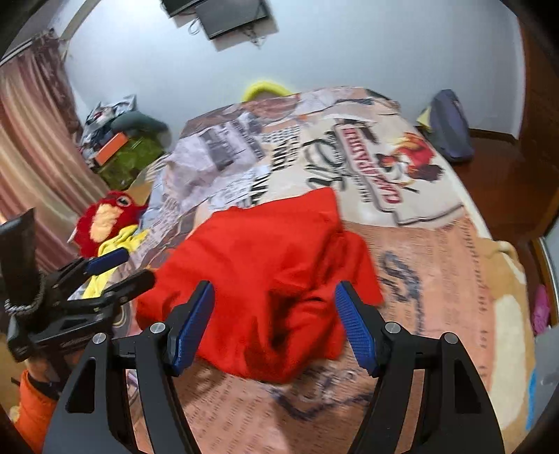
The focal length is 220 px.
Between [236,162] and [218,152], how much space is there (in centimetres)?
6.4

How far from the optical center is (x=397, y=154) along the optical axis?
0.40 meters

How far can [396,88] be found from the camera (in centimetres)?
96.0

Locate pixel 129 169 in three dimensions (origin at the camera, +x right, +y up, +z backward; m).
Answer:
(-1.059, 0.452, -1.280)

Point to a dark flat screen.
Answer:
(229, 13)

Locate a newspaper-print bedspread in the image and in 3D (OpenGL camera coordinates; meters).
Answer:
[419, 244], at (0.209, -0.020, -0.254)

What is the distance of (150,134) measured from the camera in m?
1.44

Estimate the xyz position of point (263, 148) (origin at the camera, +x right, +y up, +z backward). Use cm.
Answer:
(-2.5, 22.8, -56.3)

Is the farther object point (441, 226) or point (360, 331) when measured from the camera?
point (441, 226)

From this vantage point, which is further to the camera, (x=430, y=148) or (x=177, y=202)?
(x=177, y=202)

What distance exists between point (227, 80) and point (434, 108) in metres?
1.33

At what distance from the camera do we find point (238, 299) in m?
0.19

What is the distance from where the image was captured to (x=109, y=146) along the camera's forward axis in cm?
109.6

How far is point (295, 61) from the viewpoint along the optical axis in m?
0.98

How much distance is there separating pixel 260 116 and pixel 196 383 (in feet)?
2.25

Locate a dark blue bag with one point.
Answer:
[450, 126]

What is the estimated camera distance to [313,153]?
448 mm

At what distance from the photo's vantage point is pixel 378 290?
0.709 feet

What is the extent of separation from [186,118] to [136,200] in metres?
0.95

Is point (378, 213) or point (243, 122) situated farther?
point (243, 122)
